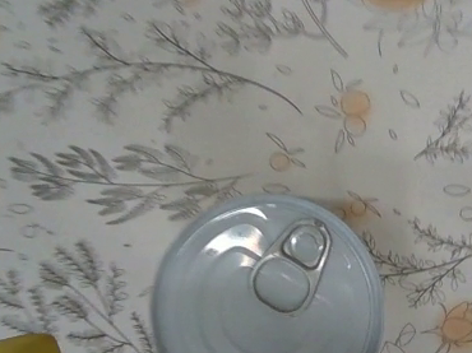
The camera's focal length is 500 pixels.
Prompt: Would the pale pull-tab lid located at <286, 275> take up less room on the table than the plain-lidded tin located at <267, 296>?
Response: yes

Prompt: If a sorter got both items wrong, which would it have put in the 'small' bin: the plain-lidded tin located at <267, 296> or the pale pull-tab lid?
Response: the plain-lidded tin

